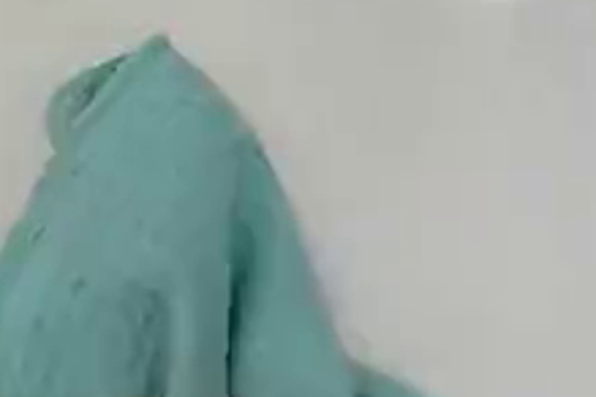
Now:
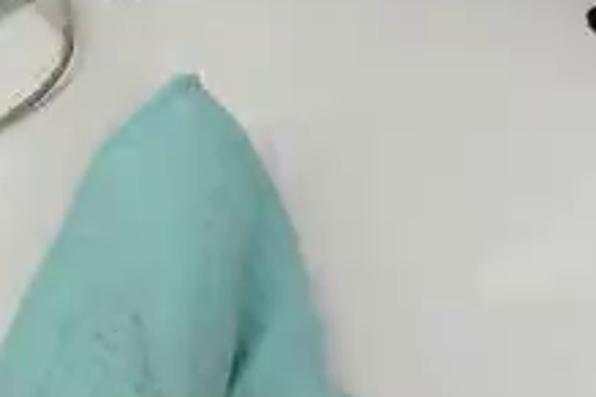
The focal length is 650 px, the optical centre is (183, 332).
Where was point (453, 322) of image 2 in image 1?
out of view
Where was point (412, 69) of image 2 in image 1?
out of view
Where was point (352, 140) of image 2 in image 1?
out of view
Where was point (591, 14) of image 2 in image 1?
out of view
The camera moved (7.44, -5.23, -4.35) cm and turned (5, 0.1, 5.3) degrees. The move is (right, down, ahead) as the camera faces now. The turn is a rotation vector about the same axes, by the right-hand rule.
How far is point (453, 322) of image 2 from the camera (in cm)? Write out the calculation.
Match in image 1: out of view, so can't triangulate
Estimated depth ≈ 25.5 cm
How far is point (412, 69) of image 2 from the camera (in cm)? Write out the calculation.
Match in image 1: out of view, so can't triangulate
Estimated depth ≈ 27.6 cm
